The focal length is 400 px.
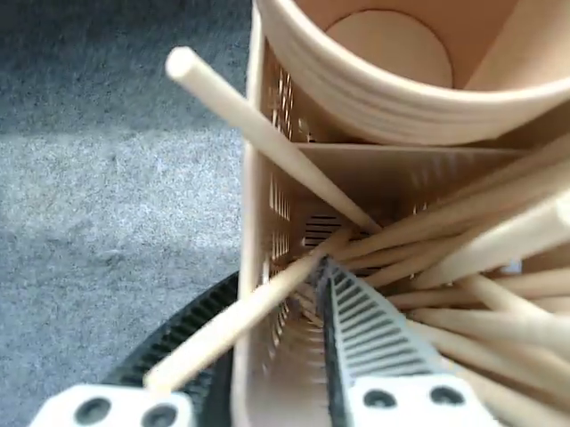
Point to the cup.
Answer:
(401,80)

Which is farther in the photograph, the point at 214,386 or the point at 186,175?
the point at 186,175

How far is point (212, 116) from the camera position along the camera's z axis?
0.523 ft

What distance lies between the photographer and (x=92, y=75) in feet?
0.535

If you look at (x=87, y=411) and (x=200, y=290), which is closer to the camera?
(x=87, y=411)

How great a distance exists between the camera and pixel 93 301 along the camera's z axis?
177 mm

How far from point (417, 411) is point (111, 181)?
0.144 m

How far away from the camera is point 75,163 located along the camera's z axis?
168mm

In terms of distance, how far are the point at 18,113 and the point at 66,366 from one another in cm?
11.3

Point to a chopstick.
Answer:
(259, 307)

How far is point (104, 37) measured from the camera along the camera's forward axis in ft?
0.530

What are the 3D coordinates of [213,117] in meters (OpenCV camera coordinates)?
(-0.028, -0.038, 0.159)

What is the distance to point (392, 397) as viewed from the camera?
7.5cm

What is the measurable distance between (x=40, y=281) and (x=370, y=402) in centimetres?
16.0

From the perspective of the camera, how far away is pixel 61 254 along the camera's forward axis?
0.573ft

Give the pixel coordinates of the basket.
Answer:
[259, 223]

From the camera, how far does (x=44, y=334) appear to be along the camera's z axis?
18.2cm

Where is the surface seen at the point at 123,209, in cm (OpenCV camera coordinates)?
(-6.8, -0.2, 16.9)

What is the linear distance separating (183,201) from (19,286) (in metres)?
0.086
